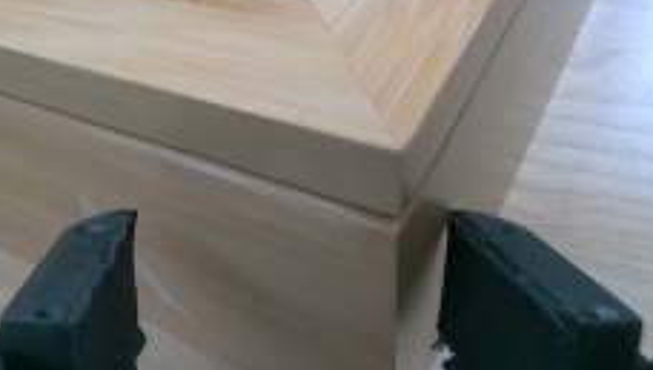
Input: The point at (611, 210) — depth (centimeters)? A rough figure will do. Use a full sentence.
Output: Looking through the camera, the point at (611, 210) is about 17 centimeters away.
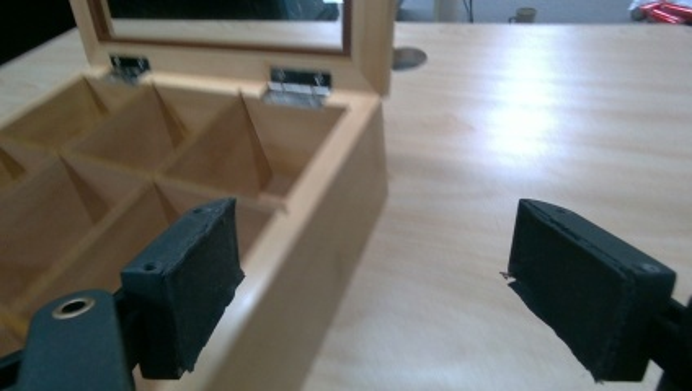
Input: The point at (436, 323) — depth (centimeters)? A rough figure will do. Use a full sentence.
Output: Looking through the camera, the point at (436, 323) is about 17 centimeters away.
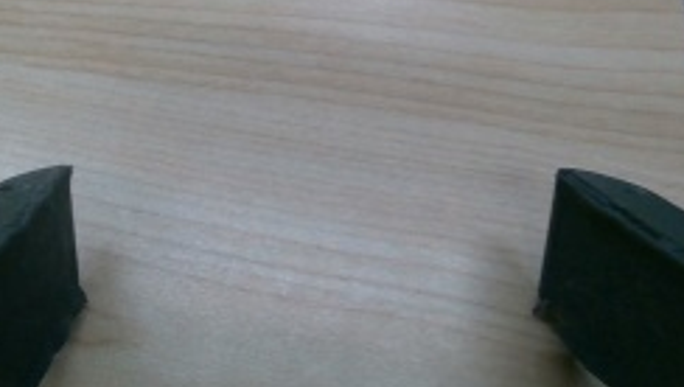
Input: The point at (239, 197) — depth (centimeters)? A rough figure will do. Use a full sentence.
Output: Looking through the camera, the point at (239, 197) is about 11 centimeters away.
